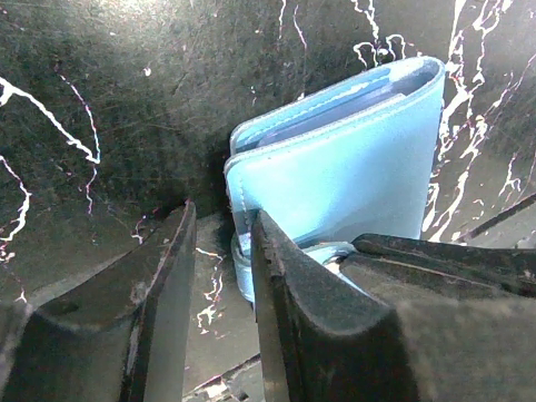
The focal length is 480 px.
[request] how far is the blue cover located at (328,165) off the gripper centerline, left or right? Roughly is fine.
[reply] right 0.03m
